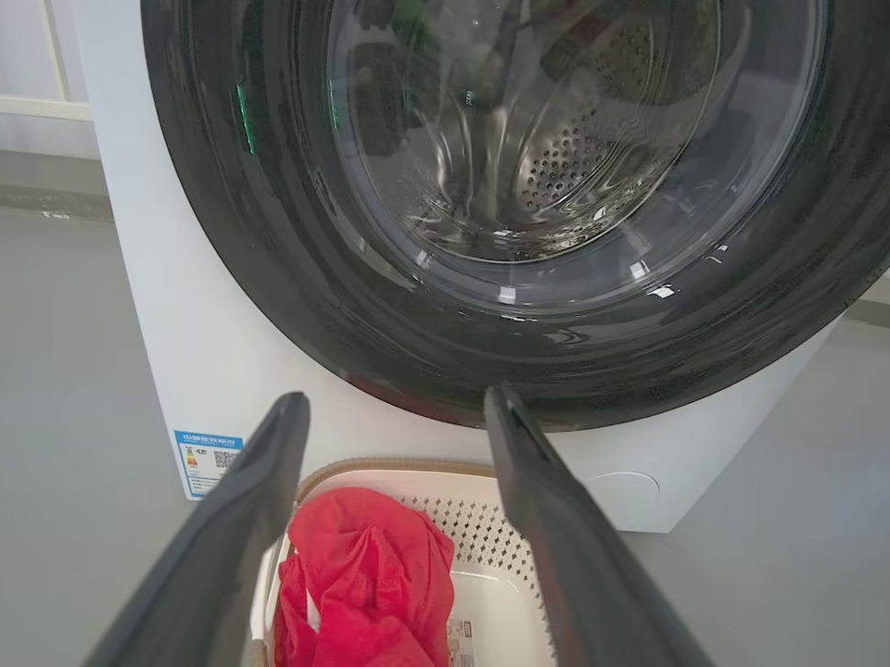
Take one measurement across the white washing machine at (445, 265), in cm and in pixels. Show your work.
True span: about 50.0 cm
Endpoints: (126, 265), (887, 265)
Span in the image = 887 - 126 = 761 px
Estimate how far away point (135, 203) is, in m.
0.297
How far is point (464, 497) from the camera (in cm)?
45.1
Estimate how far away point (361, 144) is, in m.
0.293
